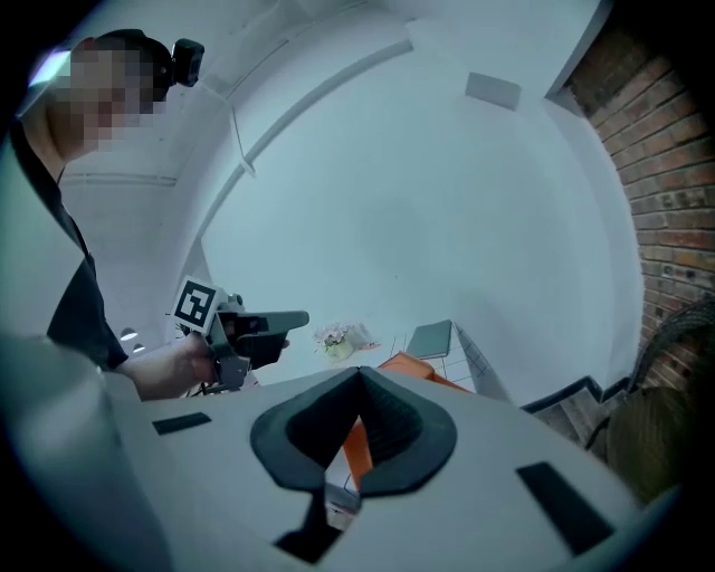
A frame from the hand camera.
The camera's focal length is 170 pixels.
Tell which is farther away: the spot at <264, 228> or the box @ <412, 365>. spot at <264, 228>
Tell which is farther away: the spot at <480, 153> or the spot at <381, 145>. spot at <381, 145>
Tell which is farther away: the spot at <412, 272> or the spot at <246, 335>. spot at <412, 272>
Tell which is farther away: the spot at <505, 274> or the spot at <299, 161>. spot at <299, 161>
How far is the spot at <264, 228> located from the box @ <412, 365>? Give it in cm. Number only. 105.0
